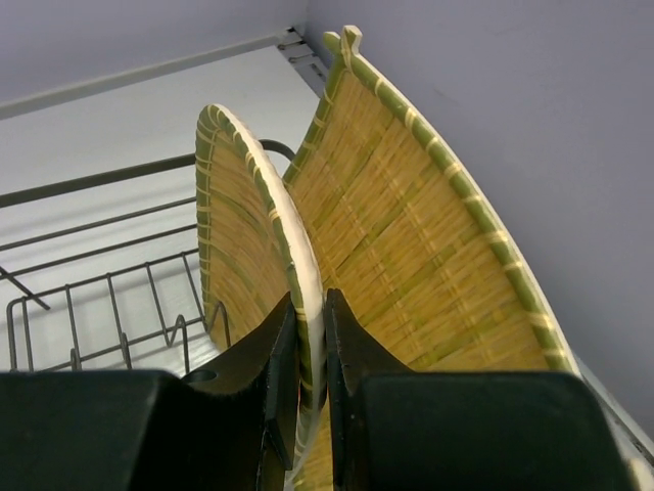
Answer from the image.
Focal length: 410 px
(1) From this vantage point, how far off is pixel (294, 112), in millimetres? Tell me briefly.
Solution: It's 483 millimeters away.
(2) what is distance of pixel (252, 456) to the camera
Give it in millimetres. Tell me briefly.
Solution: It's roughly 62 millimeters from the lens.
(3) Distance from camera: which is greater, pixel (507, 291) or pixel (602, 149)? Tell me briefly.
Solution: Pixel (602, 149) sits farther back.
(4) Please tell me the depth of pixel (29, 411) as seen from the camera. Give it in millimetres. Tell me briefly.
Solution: Roughly 32 millimeters from the viewpoint.
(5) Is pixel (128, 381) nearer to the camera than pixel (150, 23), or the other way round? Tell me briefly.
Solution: That would be pixel (128, 381).
